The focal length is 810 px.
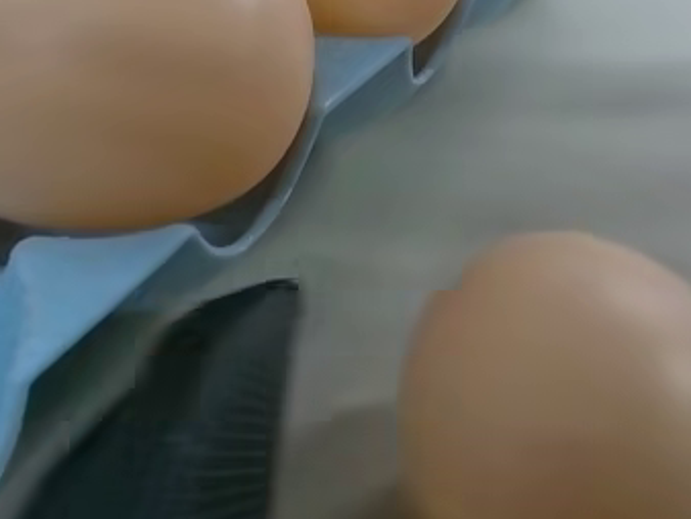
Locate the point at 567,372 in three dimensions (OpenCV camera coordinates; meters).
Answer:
(0.021, 0.011, 0.076)

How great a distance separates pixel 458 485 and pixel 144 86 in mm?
51

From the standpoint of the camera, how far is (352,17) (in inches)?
4.56

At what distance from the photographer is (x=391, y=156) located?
14.6cm

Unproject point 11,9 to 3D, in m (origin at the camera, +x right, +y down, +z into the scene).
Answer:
(-0.032, -0.025, 0.083)

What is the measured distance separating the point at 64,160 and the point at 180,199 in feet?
0.041

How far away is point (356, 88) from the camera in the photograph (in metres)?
0.113

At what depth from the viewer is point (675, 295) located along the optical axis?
83 mm

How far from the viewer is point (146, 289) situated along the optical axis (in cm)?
9.2

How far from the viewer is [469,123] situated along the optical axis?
6.10 inches

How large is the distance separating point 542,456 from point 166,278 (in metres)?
0.047

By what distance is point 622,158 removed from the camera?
0.150m

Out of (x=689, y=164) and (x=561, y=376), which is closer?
(x=561, y=376)

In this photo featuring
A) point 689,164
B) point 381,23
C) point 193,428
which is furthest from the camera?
point 689,164

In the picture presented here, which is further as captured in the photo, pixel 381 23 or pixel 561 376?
pixel 381 23

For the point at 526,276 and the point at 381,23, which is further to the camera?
the point at 381,23

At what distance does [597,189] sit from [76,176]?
92 millimetres

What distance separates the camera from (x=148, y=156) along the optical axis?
88mm

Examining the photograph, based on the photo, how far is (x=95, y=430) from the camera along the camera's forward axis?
0.077 m

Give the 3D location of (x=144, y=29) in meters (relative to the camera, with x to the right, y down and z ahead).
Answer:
(-0.020, -0.023, 0.084)

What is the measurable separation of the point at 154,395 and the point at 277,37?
0.041m

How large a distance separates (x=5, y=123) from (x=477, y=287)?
0.170 ft

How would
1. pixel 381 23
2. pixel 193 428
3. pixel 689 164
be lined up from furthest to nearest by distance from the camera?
1. pixel 689 164
2. pixel 381 23
3. pixel 193 428
